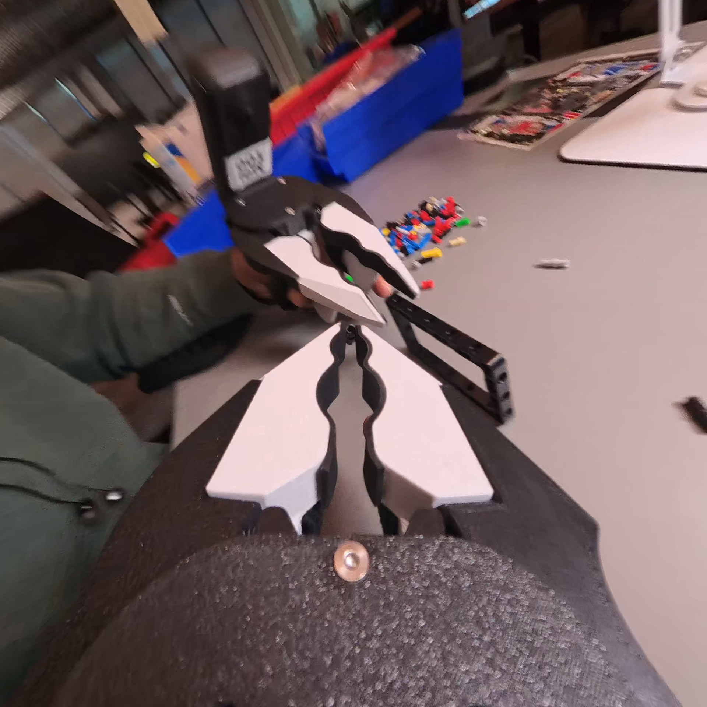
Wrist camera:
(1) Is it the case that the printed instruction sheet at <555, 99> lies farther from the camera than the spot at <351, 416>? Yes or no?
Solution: Yes
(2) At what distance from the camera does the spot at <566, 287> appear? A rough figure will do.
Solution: ~8 inches
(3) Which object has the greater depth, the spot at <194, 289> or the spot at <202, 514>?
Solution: The spot at <194, 289>
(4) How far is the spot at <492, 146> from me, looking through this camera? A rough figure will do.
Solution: ~15 inches
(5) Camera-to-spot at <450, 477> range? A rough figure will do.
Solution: ~3 inches
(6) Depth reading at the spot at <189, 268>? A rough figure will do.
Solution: ~13 inches
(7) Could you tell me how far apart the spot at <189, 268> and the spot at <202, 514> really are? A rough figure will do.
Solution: ~13 inches
